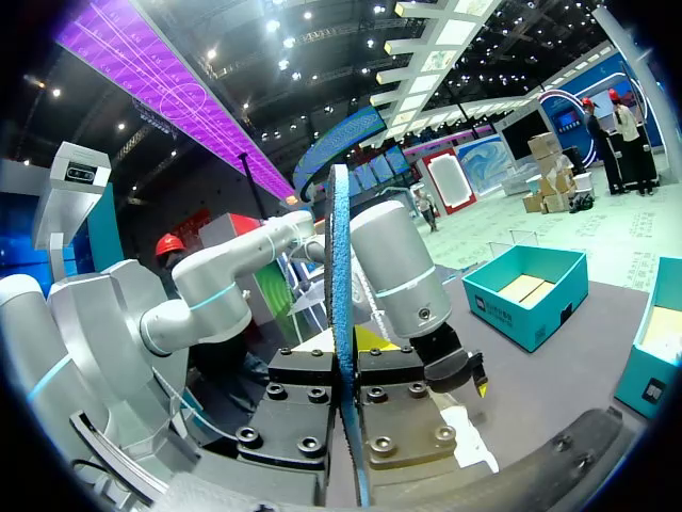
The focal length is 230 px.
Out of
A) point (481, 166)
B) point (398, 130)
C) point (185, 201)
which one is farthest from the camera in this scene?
point (398, 130)

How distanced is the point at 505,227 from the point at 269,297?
220.96 inches

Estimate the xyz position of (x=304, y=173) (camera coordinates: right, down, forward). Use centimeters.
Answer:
(-153.9, -265.9, 796.6)

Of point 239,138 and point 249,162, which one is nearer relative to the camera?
point 239,138

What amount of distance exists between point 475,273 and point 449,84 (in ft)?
30.141

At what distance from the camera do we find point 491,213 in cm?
504.7

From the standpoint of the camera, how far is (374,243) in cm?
28.9

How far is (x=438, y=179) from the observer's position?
7.664m

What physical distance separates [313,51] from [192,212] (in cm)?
629.1

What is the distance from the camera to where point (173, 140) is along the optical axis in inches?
185.19

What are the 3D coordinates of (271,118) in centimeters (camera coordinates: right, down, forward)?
(-249.0, -421.2, 640.6)

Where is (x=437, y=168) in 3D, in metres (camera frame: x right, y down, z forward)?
(3.422, -2.894, 7.631)

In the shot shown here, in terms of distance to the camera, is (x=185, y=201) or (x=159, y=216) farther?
(x=185, y=201)

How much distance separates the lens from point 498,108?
6.915 m

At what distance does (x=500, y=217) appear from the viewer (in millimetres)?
4396

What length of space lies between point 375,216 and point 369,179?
811.7cm

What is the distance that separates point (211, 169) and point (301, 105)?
3975mm

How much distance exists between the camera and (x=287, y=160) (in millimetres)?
8294

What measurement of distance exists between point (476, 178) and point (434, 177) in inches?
68.48

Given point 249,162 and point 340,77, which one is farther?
point 249,162

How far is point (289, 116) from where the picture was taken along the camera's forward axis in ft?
21.780

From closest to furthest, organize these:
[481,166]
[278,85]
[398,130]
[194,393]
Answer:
[194,393]
[278,85]
[481,166]
[398,130]

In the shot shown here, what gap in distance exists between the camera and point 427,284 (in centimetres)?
28.2
